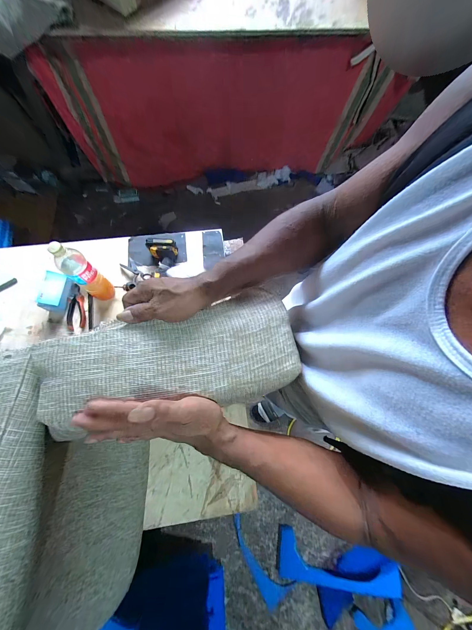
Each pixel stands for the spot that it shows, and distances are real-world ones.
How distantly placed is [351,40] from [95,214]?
1.588 meters

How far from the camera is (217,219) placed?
5.418 feet

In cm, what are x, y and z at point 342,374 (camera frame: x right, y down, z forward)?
(12.6, 6.9, 27.5)

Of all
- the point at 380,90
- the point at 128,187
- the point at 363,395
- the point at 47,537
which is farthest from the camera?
the point at 128,187

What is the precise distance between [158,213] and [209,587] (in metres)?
1.870

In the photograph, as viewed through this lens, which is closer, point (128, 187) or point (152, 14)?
point (152, 14)

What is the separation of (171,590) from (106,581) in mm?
559

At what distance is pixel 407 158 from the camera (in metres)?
0.213

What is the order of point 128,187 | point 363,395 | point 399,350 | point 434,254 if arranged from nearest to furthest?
point 434,254 → point 399,350 → point 363,395 → point 128,187

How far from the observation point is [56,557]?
0.400 meters

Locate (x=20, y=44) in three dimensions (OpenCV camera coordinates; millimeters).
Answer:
(-837, -1053, 920)

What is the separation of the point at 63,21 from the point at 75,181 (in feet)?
2.560

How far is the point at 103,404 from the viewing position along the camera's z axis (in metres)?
0.289

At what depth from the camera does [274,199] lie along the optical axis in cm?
157.1

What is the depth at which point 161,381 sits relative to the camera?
11.89 inches

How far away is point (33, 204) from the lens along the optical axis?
152.1 cm

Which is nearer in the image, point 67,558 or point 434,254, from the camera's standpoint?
point 434,254

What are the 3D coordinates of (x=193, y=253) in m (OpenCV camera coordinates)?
(-0.167, -0.241, 0.915)

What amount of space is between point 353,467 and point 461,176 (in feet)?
1.087

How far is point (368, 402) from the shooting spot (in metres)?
0.225

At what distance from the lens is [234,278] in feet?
1.088

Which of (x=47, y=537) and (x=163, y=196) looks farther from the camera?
(x=163, y=196)

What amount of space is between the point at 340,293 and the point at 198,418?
0.722 ft
